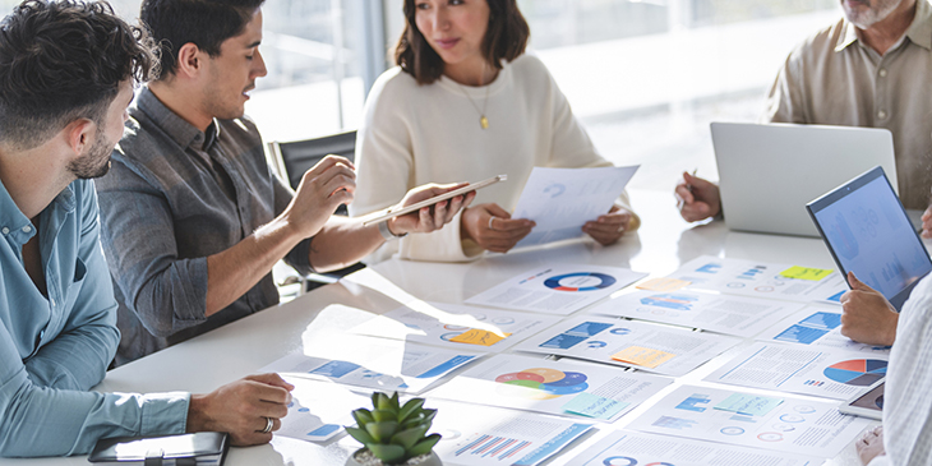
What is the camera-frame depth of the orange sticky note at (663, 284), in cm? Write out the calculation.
Opposite edges: (639, 284), (689, 284)
Real span parallel to the image plane ≈ 11.4 cm
Span in the image = 689 - 639 = 50 px
Focal length ≈ 870 px
Distance from the camera = focal length × real span / span in the image = 870 × 11.4 / 50 = 198.4 cm
